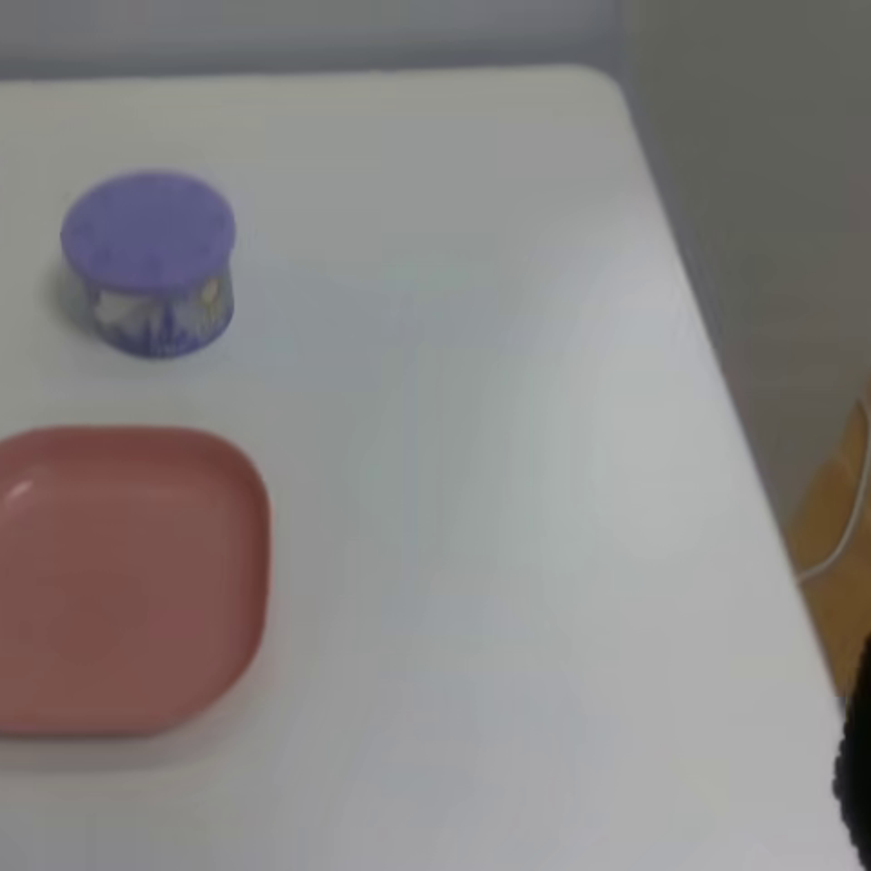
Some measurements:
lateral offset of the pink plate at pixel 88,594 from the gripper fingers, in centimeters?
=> 11.1 centimeters left
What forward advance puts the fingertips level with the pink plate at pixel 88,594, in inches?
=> about 11.2 inches
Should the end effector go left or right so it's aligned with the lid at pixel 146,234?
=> left
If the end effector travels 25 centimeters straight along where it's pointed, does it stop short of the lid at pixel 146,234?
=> yes
